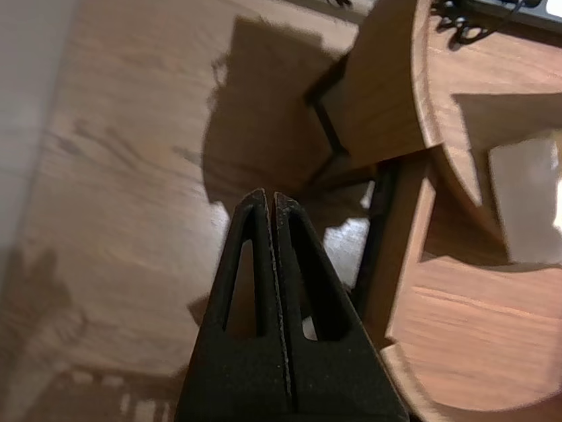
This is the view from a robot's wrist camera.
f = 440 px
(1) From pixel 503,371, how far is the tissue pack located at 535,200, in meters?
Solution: 0.23
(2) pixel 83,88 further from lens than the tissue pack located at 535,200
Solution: Yes
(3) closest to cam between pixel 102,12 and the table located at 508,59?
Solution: table located at 508,59
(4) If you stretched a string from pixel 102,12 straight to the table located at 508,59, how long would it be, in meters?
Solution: 0.95
